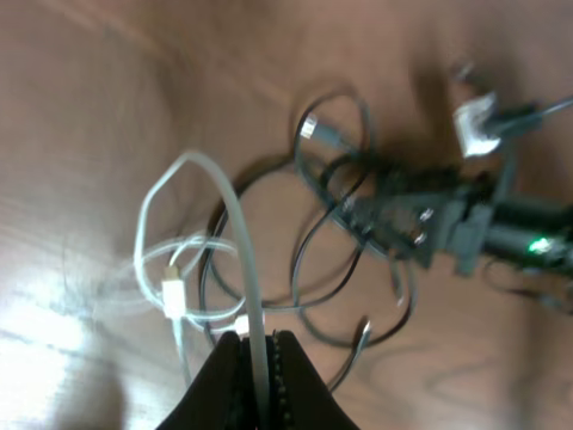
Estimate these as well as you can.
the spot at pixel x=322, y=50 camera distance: 0.372 m
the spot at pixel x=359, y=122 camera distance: 0.396 m
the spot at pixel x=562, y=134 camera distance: 0.511 m
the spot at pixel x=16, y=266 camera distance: 0.289 m
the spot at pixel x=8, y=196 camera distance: 0.283 m
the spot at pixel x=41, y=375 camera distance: 0.303 m
